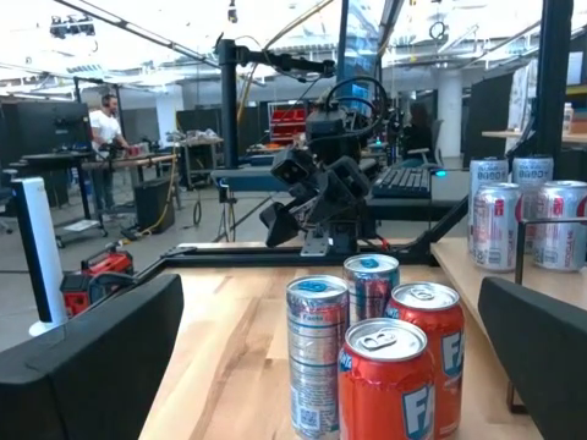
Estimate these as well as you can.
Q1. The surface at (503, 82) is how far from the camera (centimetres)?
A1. It's roughly 391.1 cm from the lens.

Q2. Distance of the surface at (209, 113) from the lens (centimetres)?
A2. It's about 517.2 cm away.

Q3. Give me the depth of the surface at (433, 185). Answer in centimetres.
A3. 122.4 cm.

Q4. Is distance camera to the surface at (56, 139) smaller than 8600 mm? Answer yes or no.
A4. Yes

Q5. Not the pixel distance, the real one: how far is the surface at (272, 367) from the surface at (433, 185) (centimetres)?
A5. approx 93.8 cm

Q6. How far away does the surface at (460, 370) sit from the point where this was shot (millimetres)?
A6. I'd say 317 mm.

